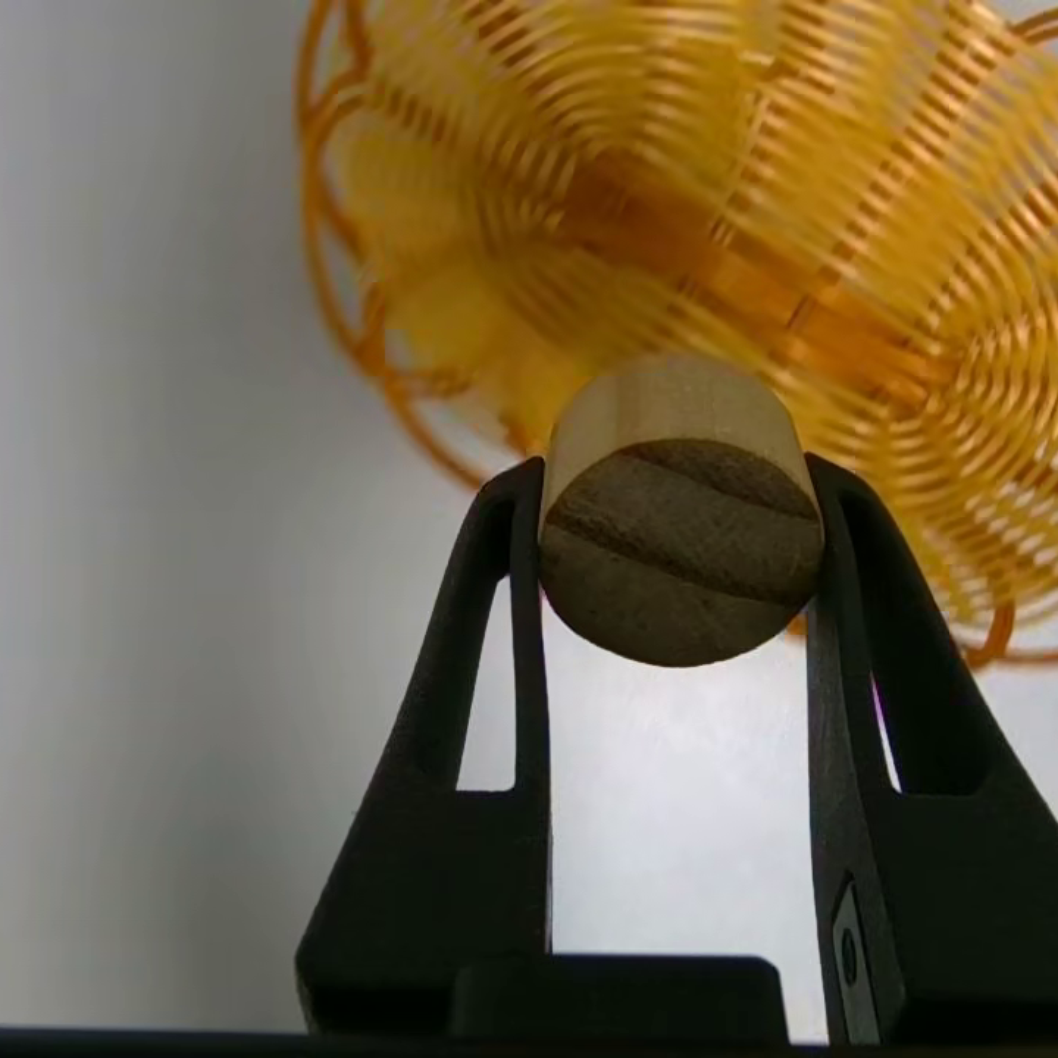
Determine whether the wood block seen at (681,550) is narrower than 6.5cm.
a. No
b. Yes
b
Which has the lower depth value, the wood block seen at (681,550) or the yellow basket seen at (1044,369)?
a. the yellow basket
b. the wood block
b
